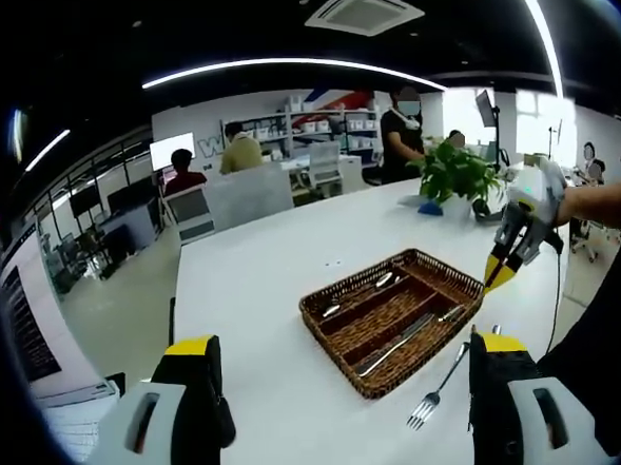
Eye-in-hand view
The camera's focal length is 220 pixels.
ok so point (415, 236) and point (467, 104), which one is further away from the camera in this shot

point (467, 104)

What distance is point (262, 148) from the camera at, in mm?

4875

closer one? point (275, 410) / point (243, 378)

point (275, 410)

